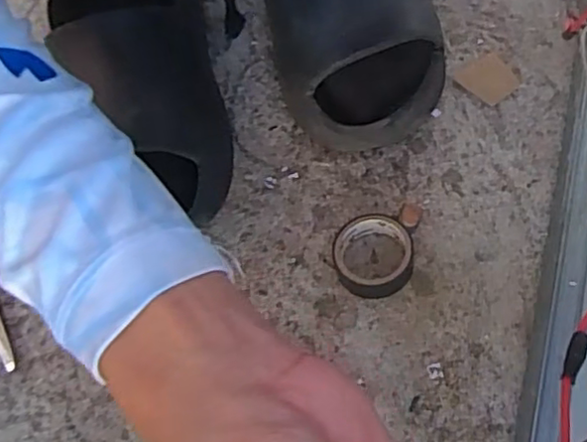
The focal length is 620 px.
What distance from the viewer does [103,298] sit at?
20.2 centimetres

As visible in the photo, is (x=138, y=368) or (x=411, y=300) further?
(x=411, y=300)

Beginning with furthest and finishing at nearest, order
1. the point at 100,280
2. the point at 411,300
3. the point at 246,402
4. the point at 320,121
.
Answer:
the point at 320,121 → the point at 411,300 → the point at 100,280 → the point at 246,402

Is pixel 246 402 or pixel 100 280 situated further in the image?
pixel 100 280

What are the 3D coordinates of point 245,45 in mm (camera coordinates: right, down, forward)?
(-36, -140, 518)

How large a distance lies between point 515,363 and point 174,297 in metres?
0.235

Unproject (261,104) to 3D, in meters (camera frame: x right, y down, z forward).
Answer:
(-0.022, -0.087, 0.484)

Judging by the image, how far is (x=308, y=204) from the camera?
0.436 metres

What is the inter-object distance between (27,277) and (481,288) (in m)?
0.264

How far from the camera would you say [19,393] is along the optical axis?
40.1 cm

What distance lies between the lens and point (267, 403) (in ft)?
0.562

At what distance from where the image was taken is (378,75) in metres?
0.425

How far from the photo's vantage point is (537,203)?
1.323 ft

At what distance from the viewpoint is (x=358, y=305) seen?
1.279ft

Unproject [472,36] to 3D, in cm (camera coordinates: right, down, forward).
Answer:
(14.2, -14.5, 48.8)

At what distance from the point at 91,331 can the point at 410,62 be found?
0.307 metres

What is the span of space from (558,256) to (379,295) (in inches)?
4.43

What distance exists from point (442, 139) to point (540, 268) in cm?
12.0

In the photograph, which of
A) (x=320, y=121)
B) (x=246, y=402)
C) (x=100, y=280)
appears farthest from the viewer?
(x=320, y=121)

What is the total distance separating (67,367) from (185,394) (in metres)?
0.257

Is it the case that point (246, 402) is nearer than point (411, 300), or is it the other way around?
point (246, 402)

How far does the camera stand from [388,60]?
427 millimetres

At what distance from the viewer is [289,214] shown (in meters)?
0.434
